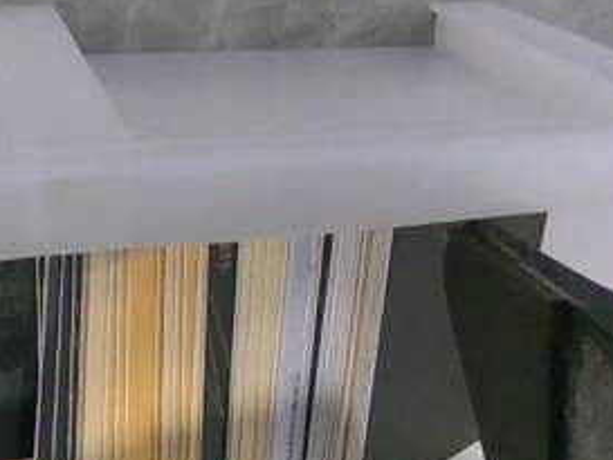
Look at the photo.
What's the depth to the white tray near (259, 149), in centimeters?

9.8 centimeters

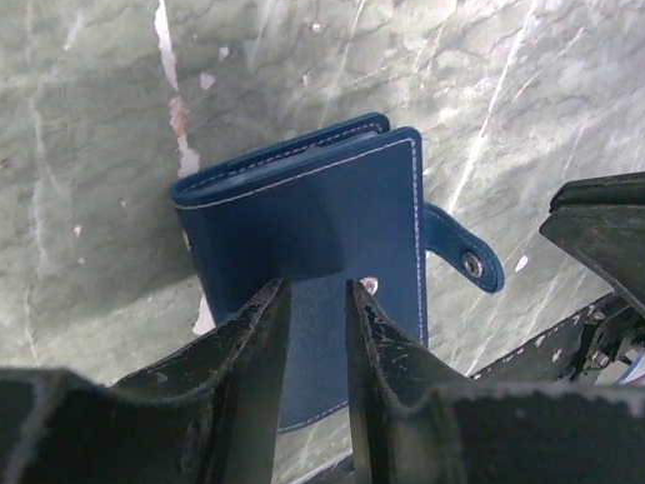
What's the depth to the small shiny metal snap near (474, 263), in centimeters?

16.6 centimeters

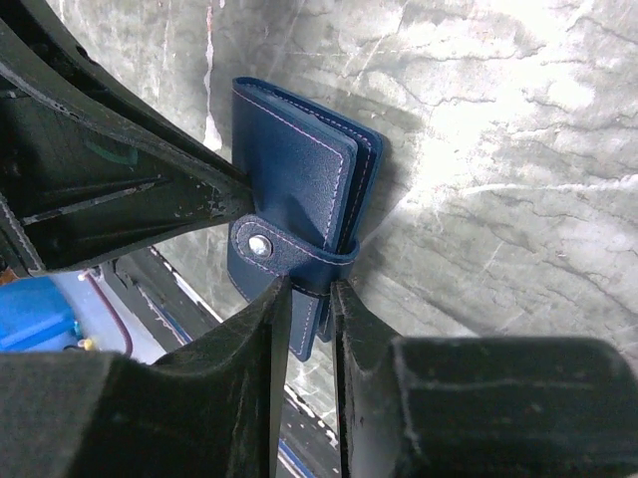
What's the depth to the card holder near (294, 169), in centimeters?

14.4 centimeters

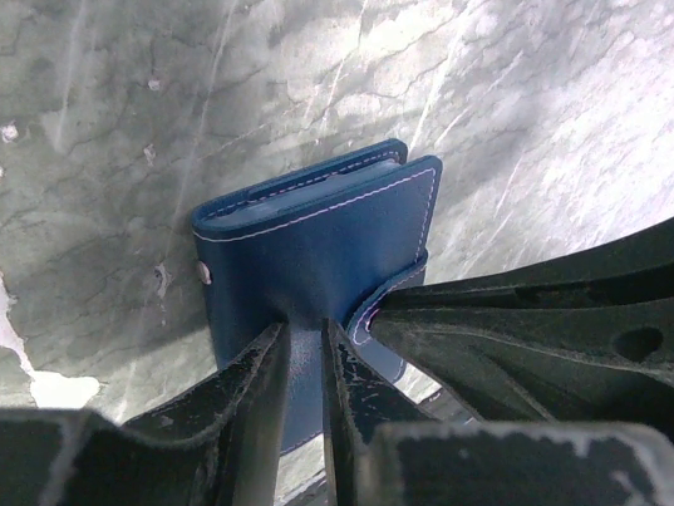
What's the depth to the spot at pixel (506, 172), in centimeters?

21.5 centimeters

